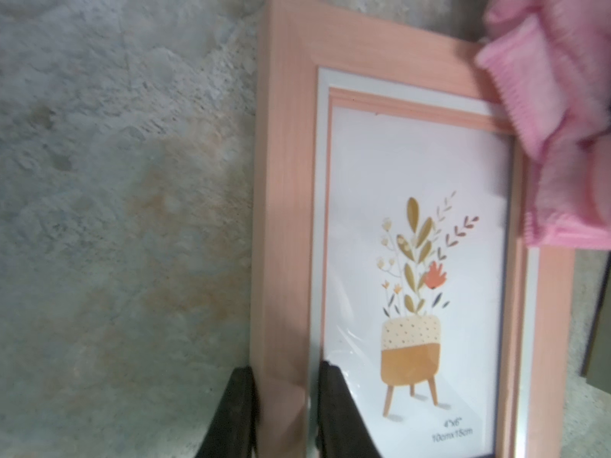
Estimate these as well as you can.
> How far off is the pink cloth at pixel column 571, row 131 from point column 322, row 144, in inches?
Roughly 3.9 in.
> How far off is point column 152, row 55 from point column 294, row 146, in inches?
Roughly 2.1 in.
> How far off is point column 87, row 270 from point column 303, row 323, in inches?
Roughly 2.8 in.
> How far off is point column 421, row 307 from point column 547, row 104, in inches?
Roughly 3.4 in.
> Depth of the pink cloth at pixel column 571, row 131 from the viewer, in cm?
I'd estimate 10.8 cm.
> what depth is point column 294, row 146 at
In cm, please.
It's about 8.2 cm away.
